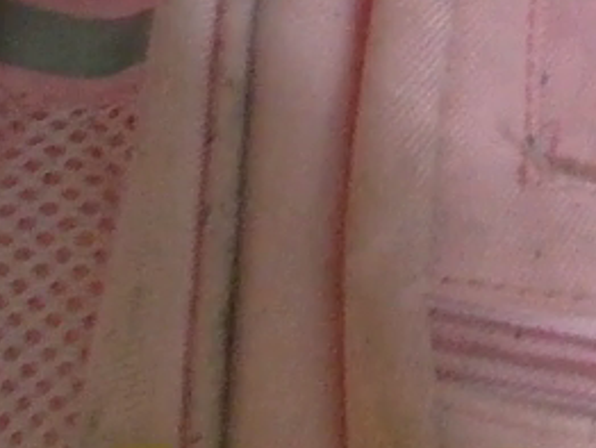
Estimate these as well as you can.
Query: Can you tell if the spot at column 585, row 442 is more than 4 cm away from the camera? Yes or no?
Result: yes
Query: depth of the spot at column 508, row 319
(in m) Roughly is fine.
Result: 0.11 m
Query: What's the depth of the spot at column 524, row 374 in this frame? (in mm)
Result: 110 mm
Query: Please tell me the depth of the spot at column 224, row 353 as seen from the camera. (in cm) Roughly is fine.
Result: 9 cm
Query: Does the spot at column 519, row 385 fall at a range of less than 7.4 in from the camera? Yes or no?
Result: yes
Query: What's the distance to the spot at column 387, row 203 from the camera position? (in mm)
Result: 95 mm
